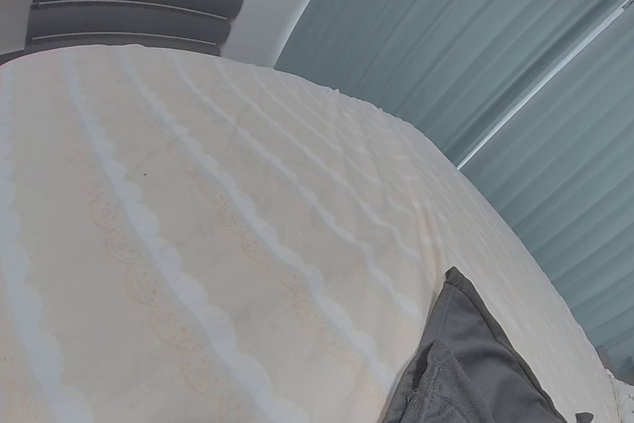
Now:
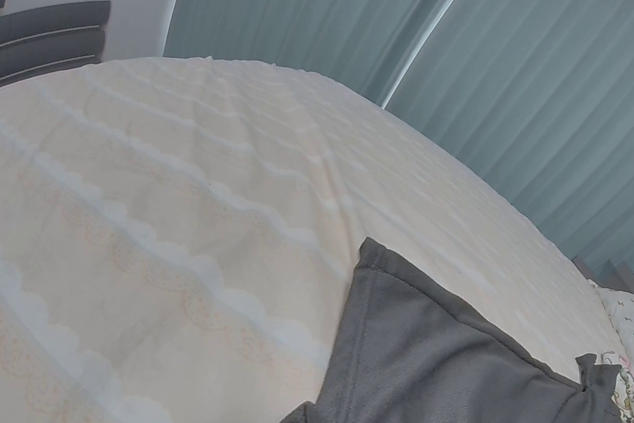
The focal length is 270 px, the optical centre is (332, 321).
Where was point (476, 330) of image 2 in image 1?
[506, 350]
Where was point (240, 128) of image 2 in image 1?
[370, 165]
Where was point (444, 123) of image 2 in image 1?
[508, 196]
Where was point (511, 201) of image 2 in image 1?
[552, 280]
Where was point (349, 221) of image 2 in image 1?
[439, 255]
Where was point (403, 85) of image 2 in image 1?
[480, 153]
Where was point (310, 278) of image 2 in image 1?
[416, 279]
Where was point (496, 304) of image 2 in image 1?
[522, 346]
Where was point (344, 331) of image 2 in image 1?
[435, 314]
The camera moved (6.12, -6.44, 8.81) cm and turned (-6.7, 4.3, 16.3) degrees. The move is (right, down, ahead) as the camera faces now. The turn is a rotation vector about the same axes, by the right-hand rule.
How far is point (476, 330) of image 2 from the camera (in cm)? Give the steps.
In image 1: (506, 350)
Lens distortion: too large to triangulate
Depth by eye ≈ 21.3 cm
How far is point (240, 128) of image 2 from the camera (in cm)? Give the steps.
In image 1: (370, 165)
Lens distortion: too large to triangulate
Depth by eye ≈ 26.5 cm
